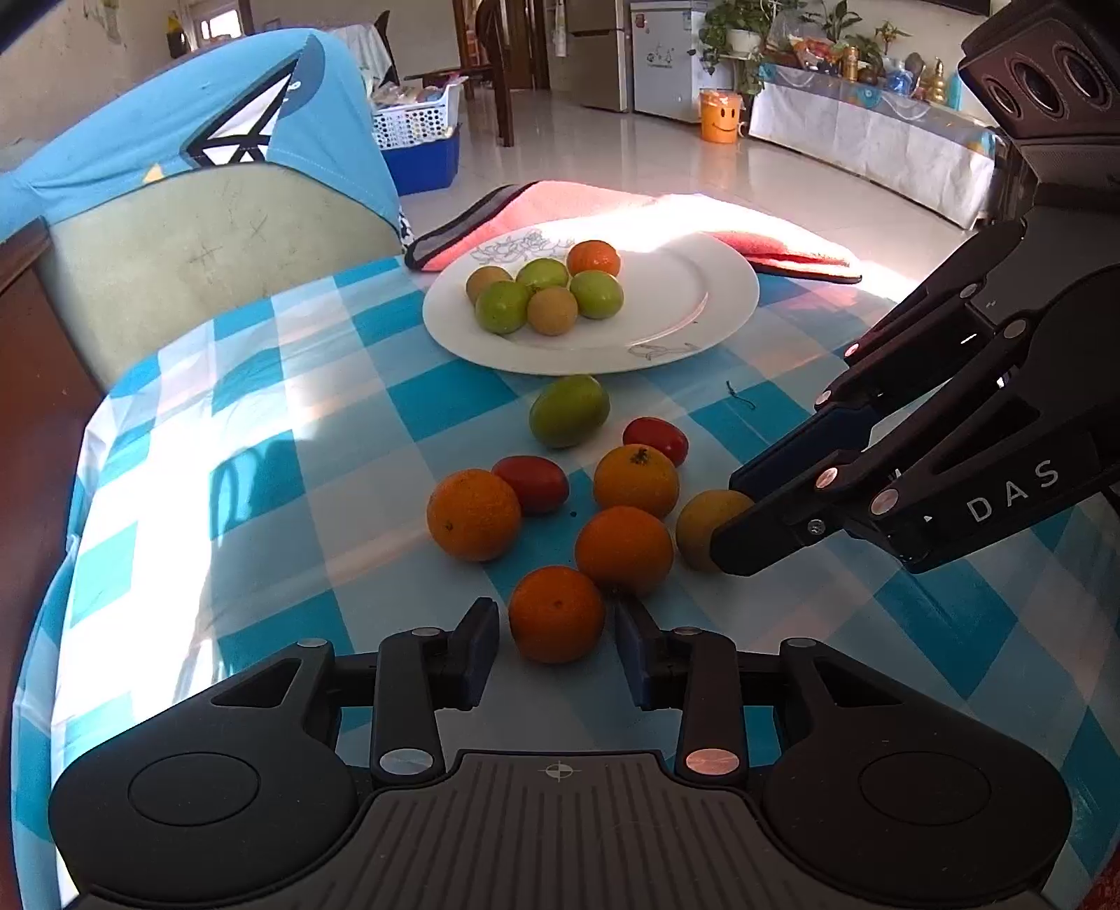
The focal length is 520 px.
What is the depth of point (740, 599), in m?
0.172
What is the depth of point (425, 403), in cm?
25.8
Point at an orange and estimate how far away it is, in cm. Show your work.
Pixel: (558, 614)
Edges: (556, 565), (556, 663)
Size in the image = 663 − 565 = 98 px
True size ≈ 2.9 cm
Distance = focal length × true size ÷ size in the image = 520 × 2.9 ÷ 98 = 15.4 cm
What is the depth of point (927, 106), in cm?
119.5
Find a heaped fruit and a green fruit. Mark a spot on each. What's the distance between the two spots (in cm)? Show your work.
Heaped fruit: pixel (538, 481), depth ≈ 19.5 cm
Green fruit: pixel (573, 406), depth ≈ 21.4 cm
Offset across the image ≈ 3.4 cm
Depth offset = 21.4 − 19.5 = 1.9 cm
Distance = √(offset across the image² + depth offset²) = √(3.4² + 1.9²) = 3.9 cm
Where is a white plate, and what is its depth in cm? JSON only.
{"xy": [690, 292], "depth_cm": 29.8}
